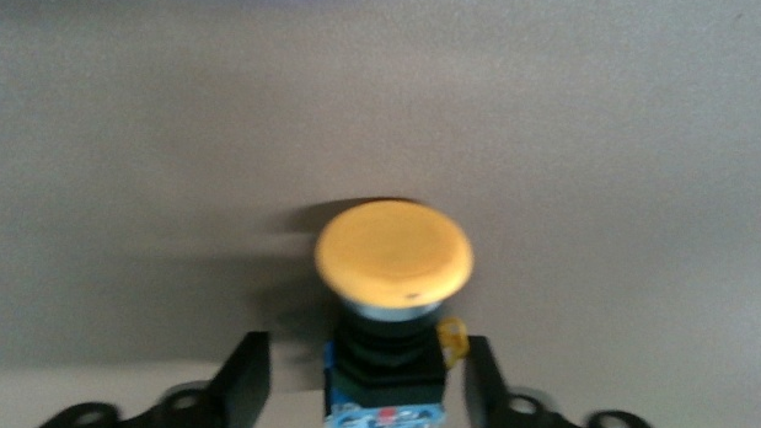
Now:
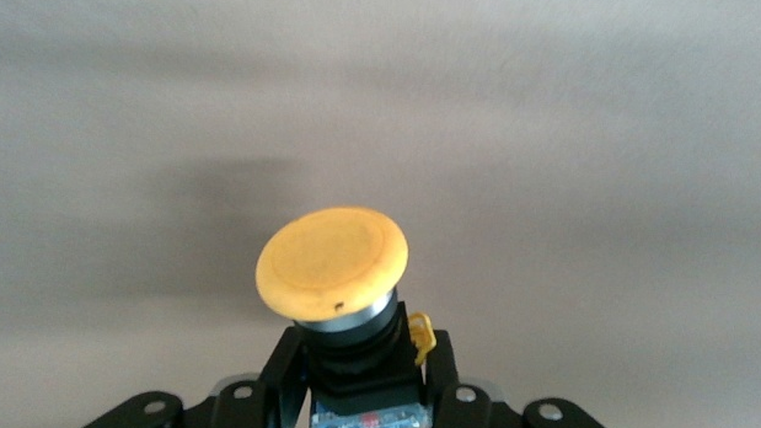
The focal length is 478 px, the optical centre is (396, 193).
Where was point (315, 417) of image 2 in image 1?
moved
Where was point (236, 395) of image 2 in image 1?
on the gripper
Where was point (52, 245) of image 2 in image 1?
[50, 298]
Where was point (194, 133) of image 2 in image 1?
[256, 133]
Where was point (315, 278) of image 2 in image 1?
moved
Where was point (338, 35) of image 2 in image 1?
out of view
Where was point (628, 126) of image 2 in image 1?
out of view
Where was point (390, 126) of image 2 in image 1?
[555, 114]
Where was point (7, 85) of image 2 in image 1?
out of view
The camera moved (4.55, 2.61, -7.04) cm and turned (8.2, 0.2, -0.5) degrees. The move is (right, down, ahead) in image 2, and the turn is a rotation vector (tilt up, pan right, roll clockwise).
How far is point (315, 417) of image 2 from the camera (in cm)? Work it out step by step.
Match in image 1: it moved, so can't triangulate
Depth by eye ≈ 13.4 cm
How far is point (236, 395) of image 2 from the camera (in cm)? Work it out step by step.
Match in image 1: it moves with the camera, so can't triangulate
Depth by eye ≈ 11.6 cm
